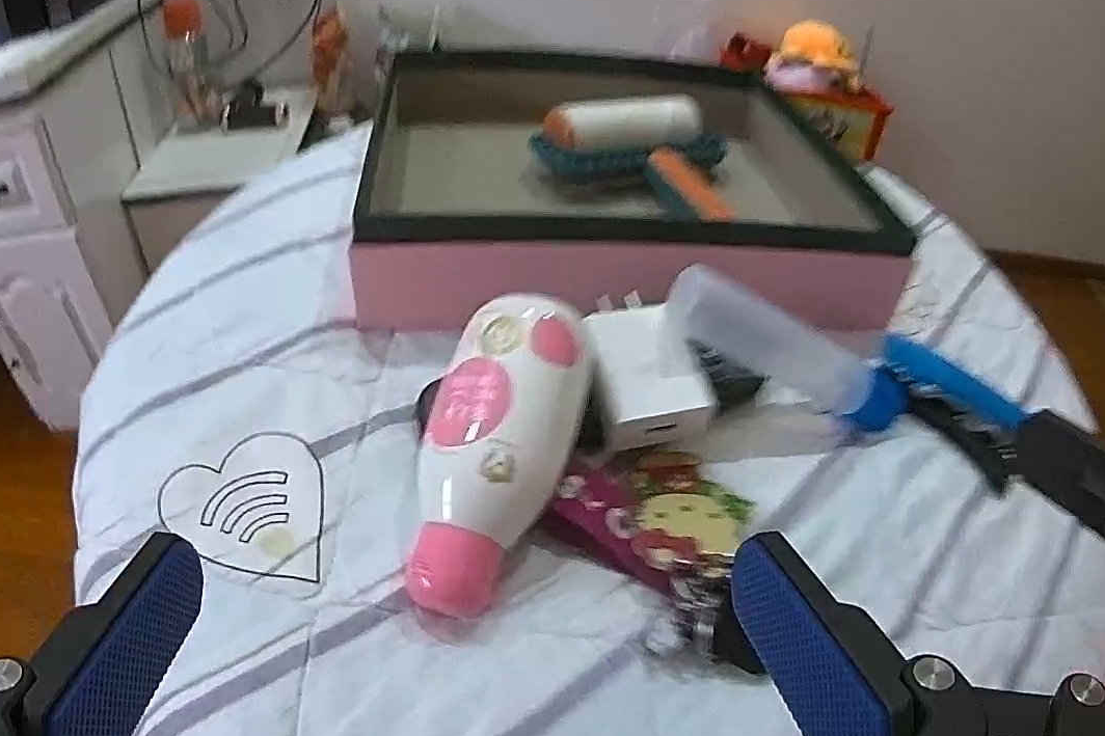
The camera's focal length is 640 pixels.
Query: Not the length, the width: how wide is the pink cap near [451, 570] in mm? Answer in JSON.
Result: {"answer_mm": 27}
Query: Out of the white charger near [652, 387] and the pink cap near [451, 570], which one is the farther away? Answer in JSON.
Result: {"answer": "white charger"}
